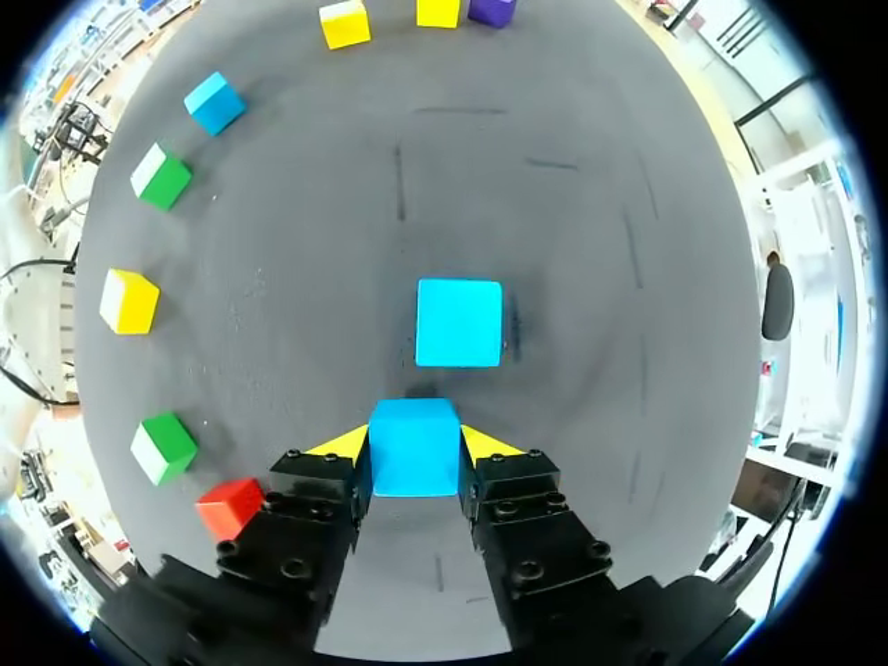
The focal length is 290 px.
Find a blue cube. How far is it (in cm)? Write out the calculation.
Location: (458, 311)
Endpoints: (459, 279), (459, 366)
Apparent size = 366 - 279 = 87 px
Actual size ≈ 3.0 cm
Distance = focal length · actual size / apparent size = 290 · 3.0 / 87 = 10.0 cm
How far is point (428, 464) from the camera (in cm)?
8.9
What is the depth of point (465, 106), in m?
0.131
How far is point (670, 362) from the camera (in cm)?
13.0
